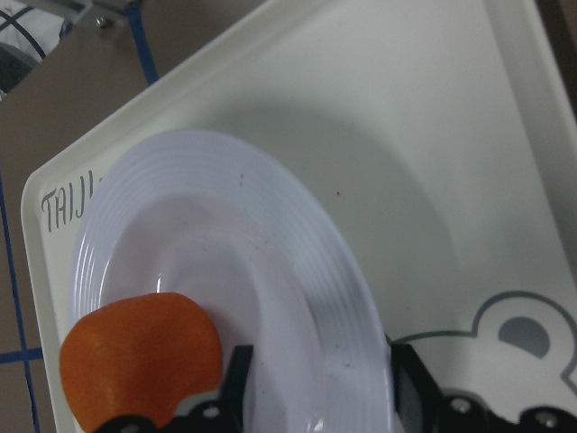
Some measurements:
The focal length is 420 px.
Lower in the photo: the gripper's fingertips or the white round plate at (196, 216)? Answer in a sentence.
In the photo, the gripper's fingertips appear lower than the white round plate at (196, 216).

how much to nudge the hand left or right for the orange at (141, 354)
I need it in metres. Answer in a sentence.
In the left-right direction, the orange at (141, 354) is displaced from the claw by 0.077 m left.

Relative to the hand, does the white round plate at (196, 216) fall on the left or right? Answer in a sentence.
To grasp the white round plate at (196, 216), the jaws have to slide left.

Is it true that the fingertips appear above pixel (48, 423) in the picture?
Yes.

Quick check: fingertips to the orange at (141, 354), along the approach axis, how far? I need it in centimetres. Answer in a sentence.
Along the gripper's pointing direction, the orange at (141, 354) lies ahead of the fingertips by 2.1 cm.

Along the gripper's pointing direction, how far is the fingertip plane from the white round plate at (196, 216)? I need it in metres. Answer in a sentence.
Along where the gripper points, the separation between its tips and the white round plate at (196, 216) is 0.065 m.

